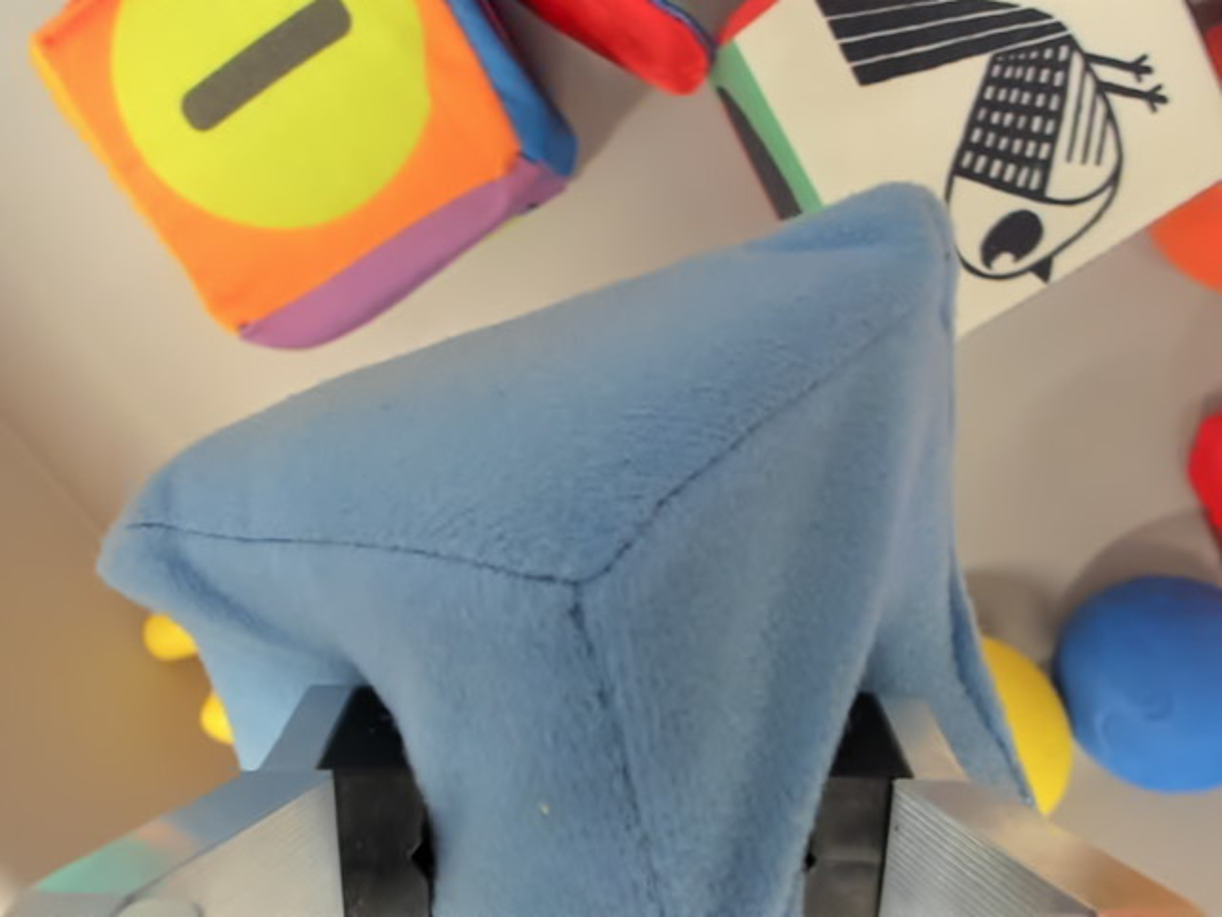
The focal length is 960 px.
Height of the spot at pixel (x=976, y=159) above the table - 8 cm
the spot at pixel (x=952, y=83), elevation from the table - 8 cm
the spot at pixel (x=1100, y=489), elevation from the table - 0 cm
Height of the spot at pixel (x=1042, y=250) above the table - 8 cm
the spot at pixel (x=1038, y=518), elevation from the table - 0 cm
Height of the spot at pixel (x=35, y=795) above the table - 9 cm
